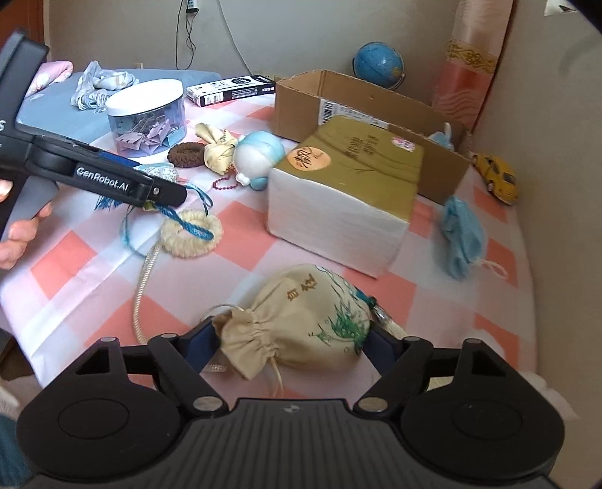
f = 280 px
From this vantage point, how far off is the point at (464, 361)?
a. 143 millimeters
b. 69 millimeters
b.
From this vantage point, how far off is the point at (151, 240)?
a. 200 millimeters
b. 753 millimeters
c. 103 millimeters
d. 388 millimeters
a.
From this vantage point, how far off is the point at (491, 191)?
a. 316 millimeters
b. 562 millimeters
a.
